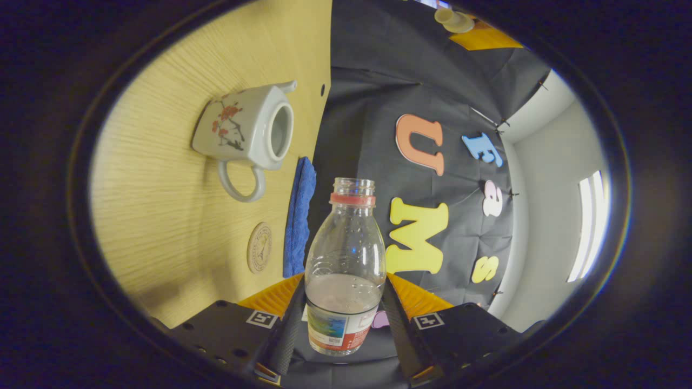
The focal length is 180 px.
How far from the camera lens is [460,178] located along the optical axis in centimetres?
81.1

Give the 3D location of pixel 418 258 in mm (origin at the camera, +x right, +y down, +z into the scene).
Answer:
(317, 304, 699)

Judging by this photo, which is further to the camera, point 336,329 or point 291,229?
point 291,229

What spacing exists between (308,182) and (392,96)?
764 mm

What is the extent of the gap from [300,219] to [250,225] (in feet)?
0.676

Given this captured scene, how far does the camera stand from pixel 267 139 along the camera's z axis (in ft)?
0.343

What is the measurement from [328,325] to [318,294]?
3.6 cm

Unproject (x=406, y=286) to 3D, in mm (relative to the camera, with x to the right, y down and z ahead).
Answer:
(43, 73, 109)

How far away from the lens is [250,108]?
0.091 m

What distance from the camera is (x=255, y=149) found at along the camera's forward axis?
98mm

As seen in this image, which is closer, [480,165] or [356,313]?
[356,313]

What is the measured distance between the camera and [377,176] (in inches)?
28.70

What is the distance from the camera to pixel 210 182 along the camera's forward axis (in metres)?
0.133

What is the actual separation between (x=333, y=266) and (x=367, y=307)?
0.149 ft

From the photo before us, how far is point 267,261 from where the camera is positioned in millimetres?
299

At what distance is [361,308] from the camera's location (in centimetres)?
9.9

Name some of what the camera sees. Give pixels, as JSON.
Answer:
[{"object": "wooden bench", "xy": [157, 216]}]

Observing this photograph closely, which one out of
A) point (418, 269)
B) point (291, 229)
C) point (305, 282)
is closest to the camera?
point (305, 282)
